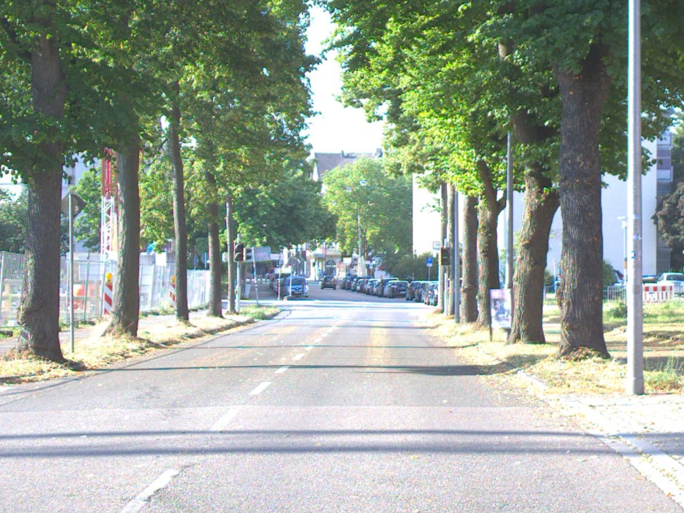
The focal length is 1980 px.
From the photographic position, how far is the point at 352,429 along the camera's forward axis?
17108 mm

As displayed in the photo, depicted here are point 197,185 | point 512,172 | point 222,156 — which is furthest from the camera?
point 222,156

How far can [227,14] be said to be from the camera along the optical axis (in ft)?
133

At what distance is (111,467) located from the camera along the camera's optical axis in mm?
14321

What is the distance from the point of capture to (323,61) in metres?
57.7

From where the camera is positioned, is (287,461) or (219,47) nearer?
(287,461)

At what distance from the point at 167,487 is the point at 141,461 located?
6.83 ft

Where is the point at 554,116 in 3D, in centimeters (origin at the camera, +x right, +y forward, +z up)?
(401, 3731, 262)

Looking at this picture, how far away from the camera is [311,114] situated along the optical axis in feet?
193

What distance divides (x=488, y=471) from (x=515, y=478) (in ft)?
1.63

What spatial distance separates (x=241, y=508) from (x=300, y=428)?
5.73 metres

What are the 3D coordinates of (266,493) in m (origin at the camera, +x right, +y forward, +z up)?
(-0.47, 12.40, -1.47)

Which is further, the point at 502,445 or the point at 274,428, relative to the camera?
the point at 274,428

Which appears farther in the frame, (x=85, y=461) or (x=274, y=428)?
(x=274, y=428)

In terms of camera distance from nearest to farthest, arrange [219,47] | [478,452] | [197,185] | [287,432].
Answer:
[478,452] < [287,432] < [219,47] < [197,185]

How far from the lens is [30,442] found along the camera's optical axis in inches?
653

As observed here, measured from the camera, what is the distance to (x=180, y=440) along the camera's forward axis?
16247 millimetres

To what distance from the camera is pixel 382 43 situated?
45914 millimetres

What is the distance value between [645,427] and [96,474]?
5.53 metres

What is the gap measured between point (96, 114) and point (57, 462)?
734 inches

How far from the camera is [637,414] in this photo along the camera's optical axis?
1895 cm

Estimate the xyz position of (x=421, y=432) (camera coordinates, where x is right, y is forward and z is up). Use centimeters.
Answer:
(67, 1663, -147)

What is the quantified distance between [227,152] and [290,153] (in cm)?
477
